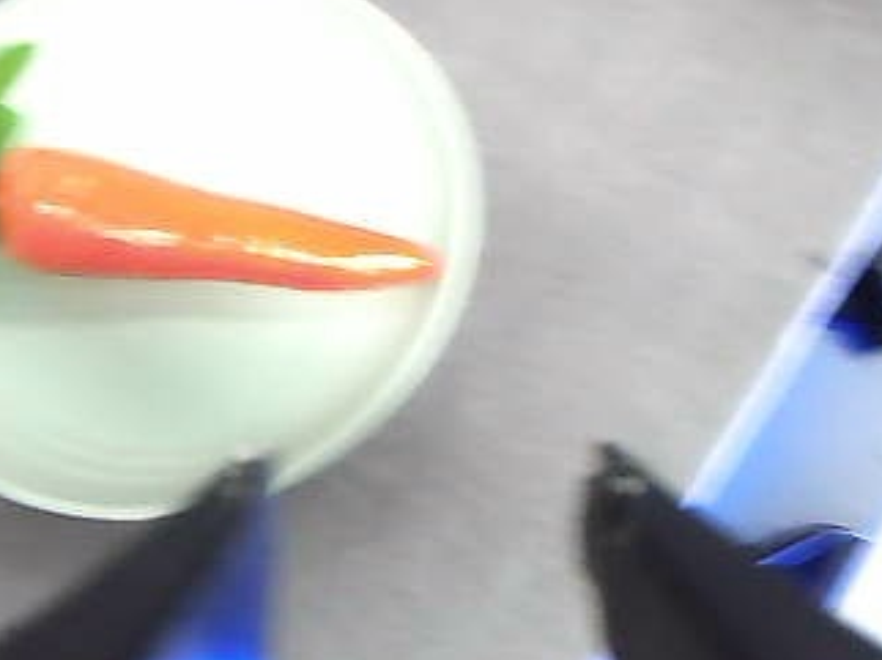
Operator: The green plate at (127, 398), left or right of the fingertips, and how much (m)? Reply in plain English.
Robot: For the fingers to line up with the green plate at (127, 398), the hand should shift 0.099 m left.
Operator: For this image, determine the depth of the green plate at (127, 398). (Unit: m) Reply in plain English.
Robot: The green plate at (127, 398) has a depth from the camera of 0.407 m.
Operator: lateral offset of the carrot at (209, 223) from the gripper fingers (m)? Reply in plain English.
Robot: I need to move sideways to line up with the carrot at (209, 223), and the move is 0.072 m left.
Operator: Along the gripper's forward direction, how far do the fingertips have left to the carrot at (209, 223) (m)? Reply in plain English.
Robot: Projected onto the approach axis, the distance from the fingertips to the carrot at (209, 223) comes to 0.267 m.
